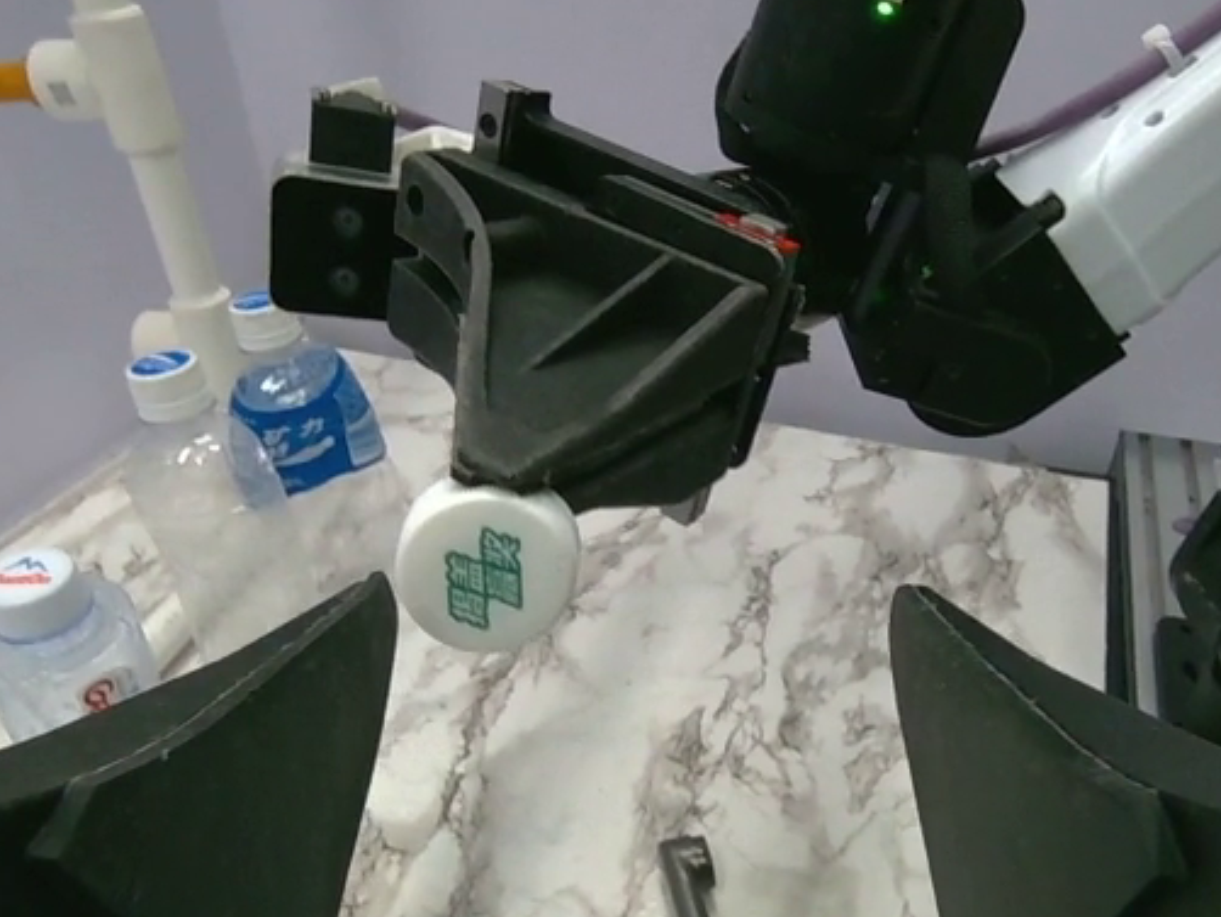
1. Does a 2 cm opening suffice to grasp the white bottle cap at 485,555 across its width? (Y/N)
N
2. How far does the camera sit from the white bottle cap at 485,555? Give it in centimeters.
15.5 cm
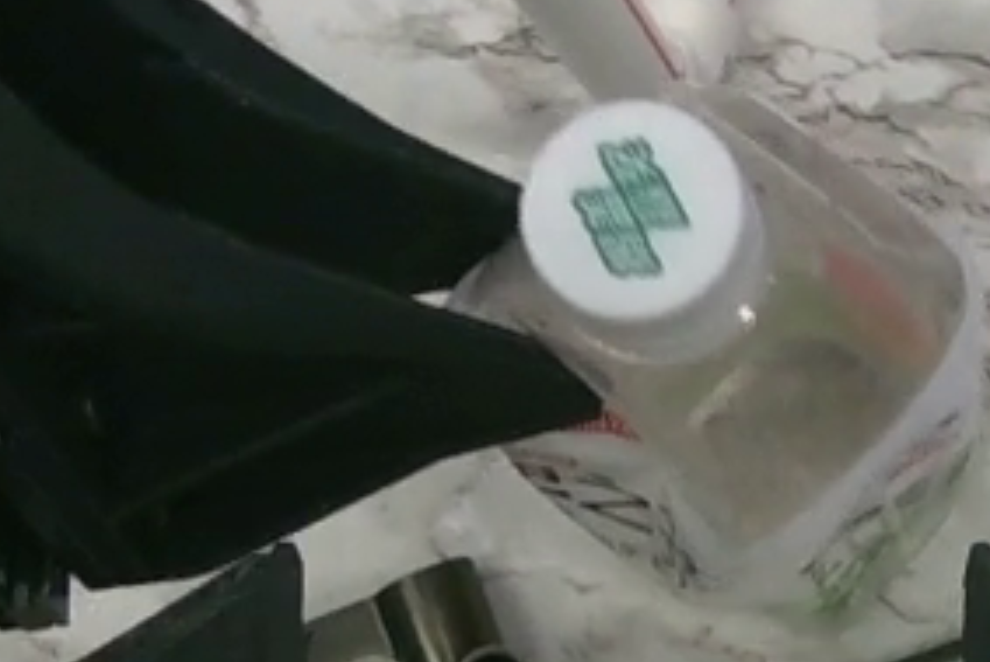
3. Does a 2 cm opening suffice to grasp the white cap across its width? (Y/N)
N
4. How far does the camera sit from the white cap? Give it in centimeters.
17.4 cm
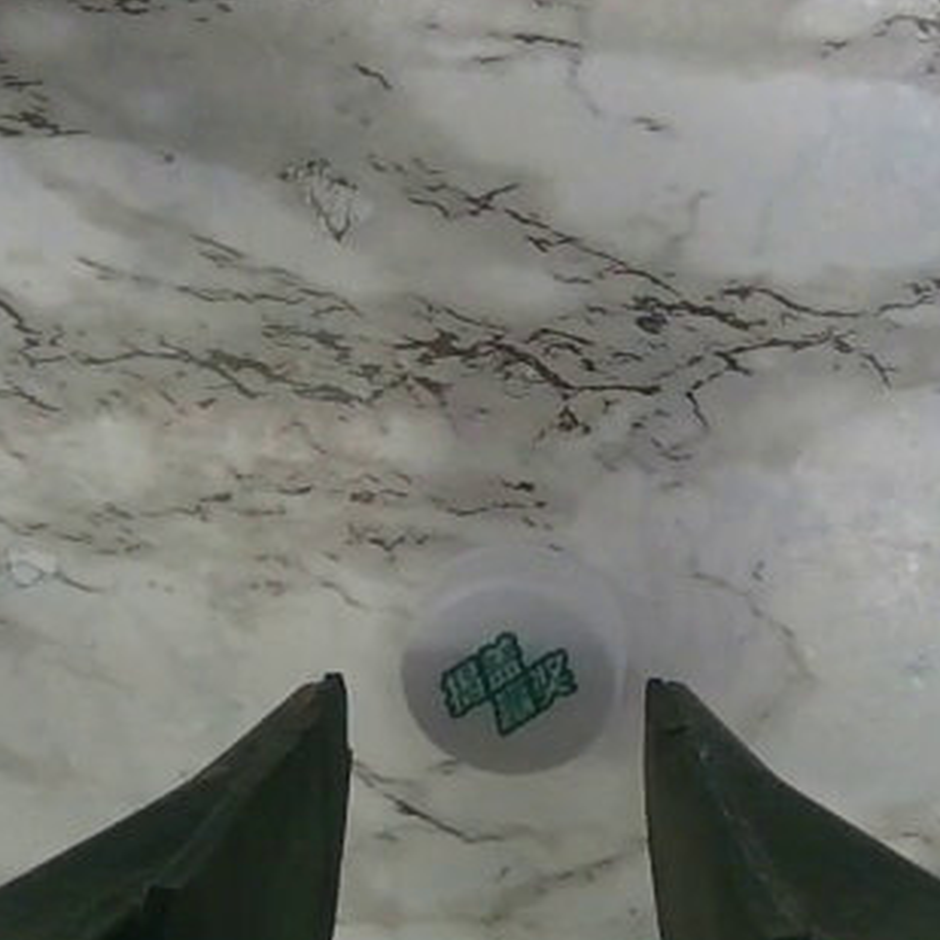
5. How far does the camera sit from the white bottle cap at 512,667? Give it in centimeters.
15.5 cm
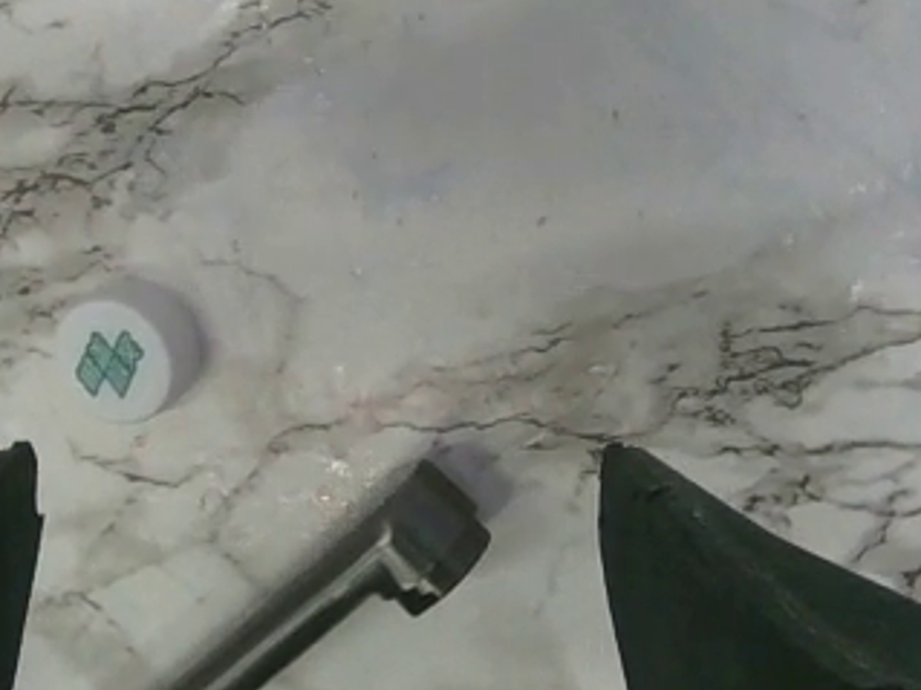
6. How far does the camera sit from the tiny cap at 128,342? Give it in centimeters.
23.9 cm
